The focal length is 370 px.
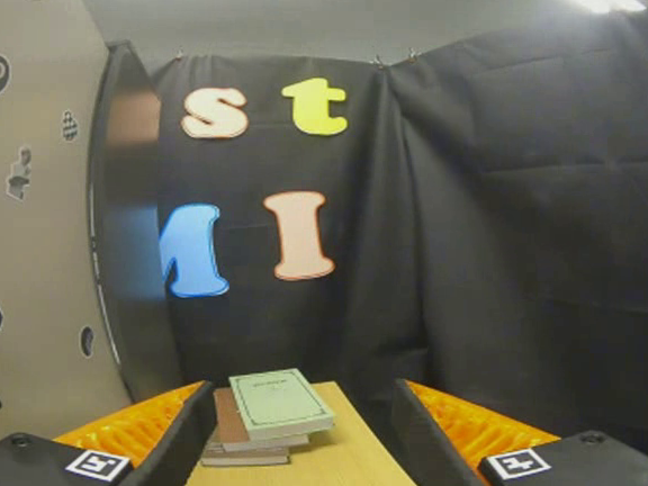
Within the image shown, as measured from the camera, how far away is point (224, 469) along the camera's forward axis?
486 millimetres

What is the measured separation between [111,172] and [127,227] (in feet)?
0.345

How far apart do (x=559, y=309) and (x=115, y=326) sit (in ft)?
2.714

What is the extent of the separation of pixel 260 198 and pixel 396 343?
62.8cm

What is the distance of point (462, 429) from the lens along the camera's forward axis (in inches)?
4.06

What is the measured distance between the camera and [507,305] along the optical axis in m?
0.789

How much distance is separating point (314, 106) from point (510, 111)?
0.582 m

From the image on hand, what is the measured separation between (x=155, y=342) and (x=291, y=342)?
504 millimetres

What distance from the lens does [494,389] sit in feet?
2.599

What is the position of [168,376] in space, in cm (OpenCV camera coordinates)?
(-31.7, 30.2, 66.1)

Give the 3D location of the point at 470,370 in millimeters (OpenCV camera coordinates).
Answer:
(390, 361, 857)

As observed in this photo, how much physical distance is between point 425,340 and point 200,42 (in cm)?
128.3

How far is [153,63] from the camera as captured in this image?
944 mm

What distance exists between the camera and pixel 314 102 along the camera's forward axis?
108.9cm

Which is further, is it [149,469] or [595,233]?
[595,233]

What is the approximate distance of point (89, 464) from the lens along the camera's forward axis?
0.213 feet

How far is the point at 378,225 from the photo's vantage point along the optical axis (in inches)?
42.81

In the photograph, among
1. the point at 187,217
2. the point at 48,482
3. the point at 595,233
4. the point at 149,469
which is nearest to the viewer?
the point at 48,482

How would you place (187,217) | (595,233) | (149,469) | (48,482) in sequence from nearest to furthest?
1. (48,482)
2. (149,469)
3. (595,233)
4. (187,217)

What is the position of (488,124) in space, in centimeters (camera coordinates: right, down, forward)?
(41.0, -34.5, 81.9)

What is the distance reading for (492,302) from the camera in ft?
2.719

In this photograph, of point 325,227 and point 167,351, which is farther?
point 325,227

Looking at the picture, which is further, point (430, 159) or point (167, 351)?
point (430, 159)
